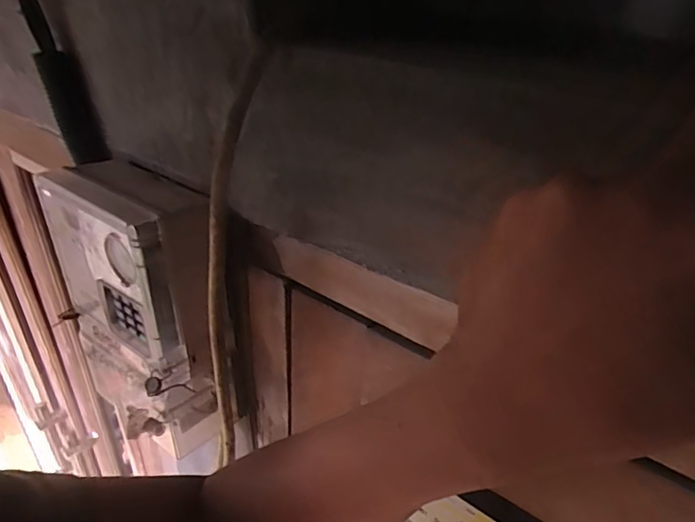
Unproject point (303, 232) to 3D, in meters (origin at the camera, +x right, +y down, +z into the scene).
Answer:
(-0.027, -0.018, 0.324)

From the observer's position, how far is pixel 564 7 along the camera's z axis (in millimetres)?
340

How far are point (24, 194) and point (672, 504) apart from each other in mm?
1021

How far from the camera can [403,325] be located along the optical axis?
0.992ft

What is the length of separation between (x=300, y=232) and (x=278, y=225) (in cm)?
2.1

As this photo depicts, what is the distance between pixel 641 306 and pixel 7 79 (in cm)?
58.9

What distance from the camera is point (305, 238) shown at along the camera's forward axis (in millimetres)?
326

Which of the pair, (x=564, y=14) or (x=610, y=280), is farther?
(x=564, y=14)

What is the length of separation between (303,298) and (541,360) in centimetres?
23.3

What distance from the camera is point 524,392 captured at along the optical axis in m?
0.149

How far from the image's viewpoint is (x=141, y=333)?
0.381m

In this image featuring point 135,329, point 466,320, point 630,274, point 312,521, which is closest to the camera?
point 630,274

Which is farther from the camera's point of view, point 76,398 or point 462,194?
point 76,398

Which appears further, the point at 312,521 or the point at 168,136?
the point at 168,136

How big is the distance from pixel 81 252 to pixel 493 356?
0.334 metres

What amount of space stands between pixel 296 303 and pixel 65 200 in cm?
16.9

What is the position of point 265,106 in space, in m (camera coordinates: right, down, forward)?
(-0.044, -0.084, 0.279)

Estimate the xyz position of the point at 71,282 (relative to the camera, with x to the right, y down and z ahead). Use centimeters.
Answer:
(-22.0, 1.9, 41.6)

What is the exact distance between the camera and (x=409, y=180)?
247 millimetres

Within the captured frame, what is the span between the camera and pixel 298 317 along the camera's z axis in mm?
372

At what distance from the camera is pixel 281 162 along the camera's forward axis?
0.296 metres

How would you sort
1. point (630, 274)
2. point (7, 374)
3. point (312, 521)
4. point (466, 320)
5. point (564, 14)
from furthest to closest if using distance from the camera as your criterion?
point (7, 374)
point (564, 14)
point (312, 521)
point (466, 320)
point (630, 274)

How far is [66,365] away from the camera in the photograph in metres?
1.115
